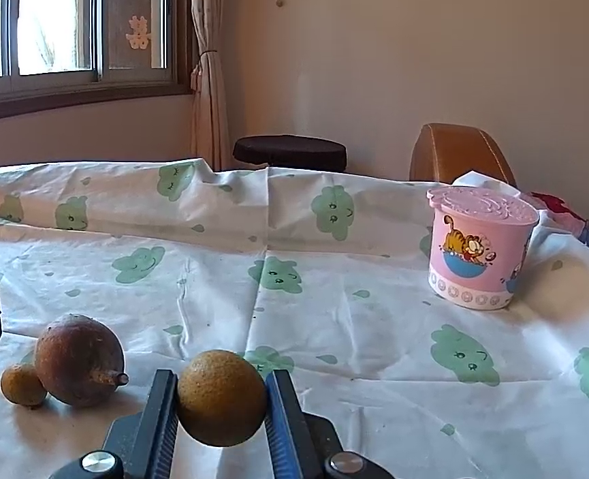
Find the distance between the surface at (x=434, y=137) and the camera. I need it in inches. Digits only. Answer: 53.1
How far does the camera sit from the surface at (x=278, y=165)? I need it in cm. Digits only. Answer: 206.9
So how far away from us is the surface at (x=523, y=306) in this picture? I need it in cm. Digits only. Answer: 32.6
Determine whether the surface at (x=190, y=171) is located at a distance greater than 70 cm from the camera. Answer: No.
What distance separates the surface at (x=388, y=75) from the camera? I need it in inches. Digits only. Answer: 88.8
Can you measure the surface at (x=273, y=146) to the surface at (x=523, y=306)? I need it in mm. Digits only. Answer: 1859
